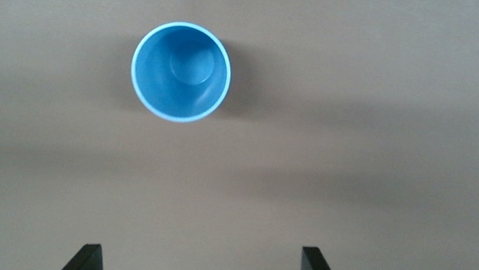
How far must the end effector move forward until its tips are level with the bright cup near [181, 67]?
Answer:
0.221 meters
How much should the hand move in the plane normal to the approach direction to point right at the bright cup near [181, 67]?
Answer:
left: 0.037 meters, up: 0.104 meters
